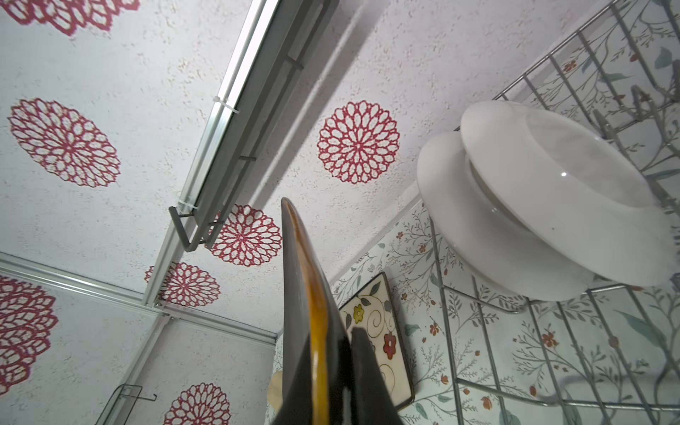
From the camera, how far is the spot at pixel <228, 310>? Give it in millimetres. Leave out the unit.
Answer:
800
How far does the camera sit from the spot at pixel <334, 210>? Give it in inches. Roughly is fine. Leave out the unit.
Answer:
23
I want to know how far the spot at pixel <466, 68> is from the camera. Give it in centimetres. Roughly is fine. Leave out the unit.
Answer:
42
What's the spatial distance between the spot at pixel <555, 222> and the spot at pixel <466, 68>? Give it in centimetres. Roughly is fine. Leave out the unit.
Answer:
36
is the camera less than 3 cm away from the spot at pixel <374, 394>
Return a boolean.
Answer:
false
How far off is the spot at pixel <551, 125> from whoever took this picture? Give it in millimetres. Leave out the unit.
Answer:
221
